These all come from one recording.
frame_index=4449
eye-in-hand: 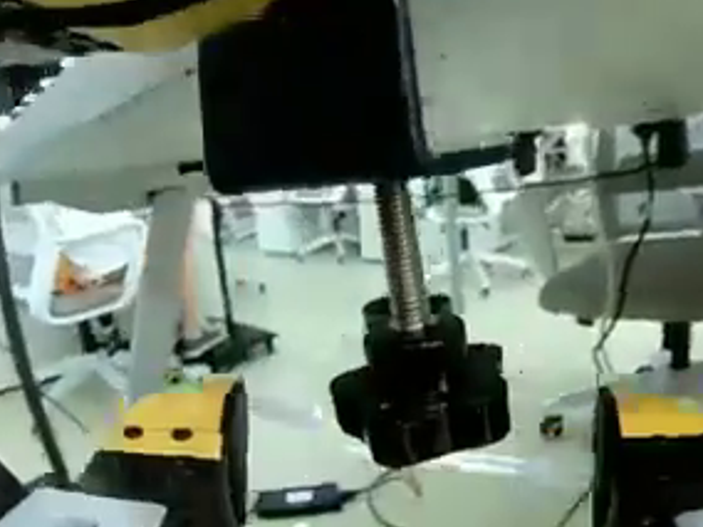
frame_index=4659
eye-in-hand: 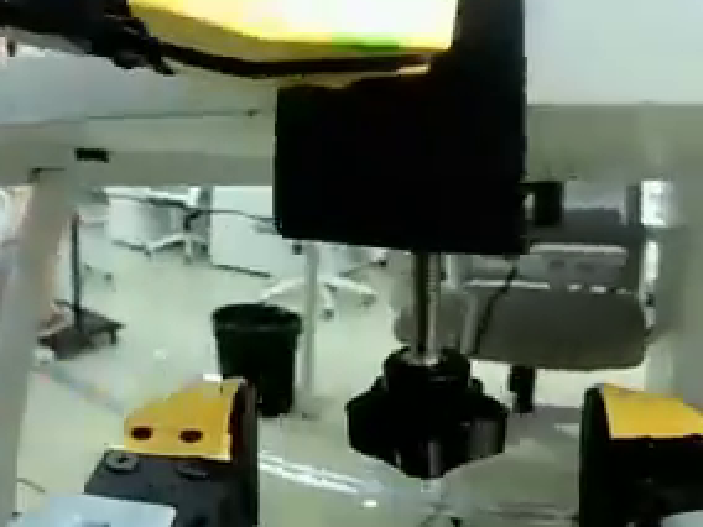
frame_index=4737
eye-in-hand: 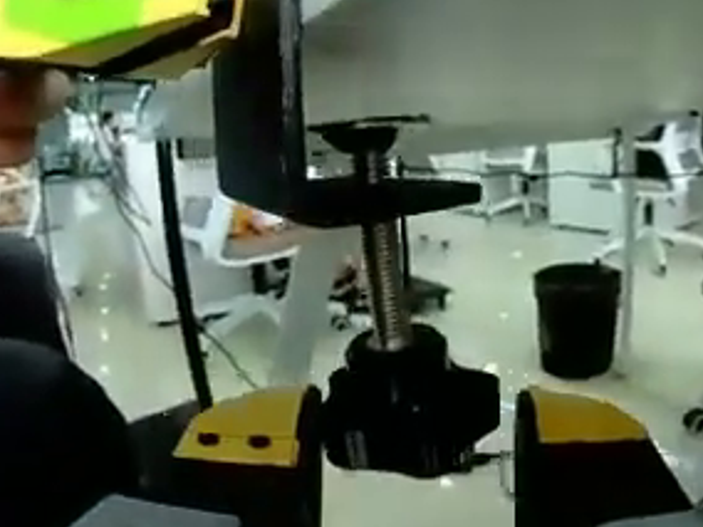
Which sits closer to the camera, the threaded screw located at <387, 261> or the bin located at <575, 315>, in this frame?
the threaded screw
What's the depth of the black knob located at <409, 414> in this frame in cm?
9.5 cm
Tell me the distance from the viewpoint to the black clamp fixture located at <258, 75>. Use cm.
7.7 cm
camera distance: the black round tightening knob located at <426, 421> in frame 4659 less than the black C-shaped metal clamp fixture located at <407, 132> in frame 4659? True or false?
false
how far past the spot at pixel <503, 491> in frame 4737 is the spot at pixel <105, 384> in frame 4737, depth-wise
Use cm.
59.6 cm
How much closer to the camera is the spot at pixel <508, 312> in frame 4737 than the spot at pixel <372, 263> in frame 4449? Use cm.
155.4 cm
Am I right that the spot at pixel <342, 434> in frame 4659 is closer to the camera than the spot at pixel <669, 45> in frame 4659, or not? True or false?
false
